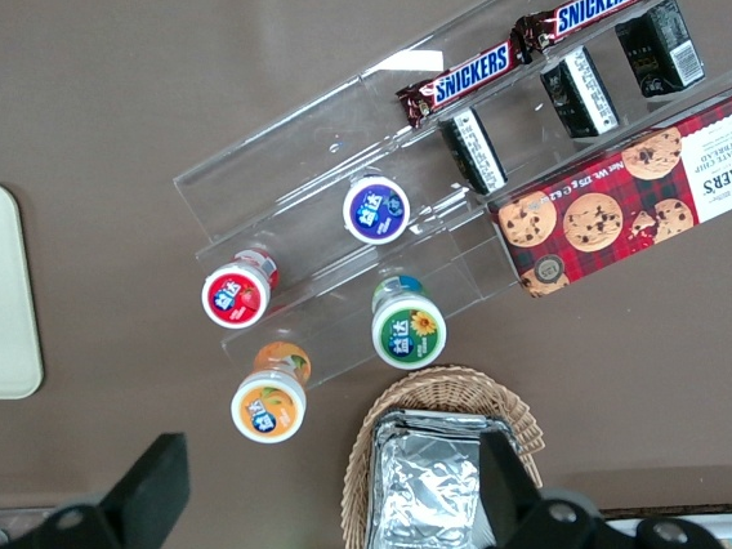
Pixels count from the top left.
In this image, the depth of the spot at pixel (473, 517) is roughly 59.7 centimeters.
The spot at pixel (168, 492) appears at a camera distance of 13.0 centimeters.
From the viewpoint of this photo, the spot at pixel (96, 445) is 64.2 centimeters away.
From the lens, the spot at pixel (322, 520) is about 66.3 centimeters away.
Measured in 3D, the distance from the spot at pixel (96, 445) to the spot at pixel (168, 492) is 60.5 centimeters.
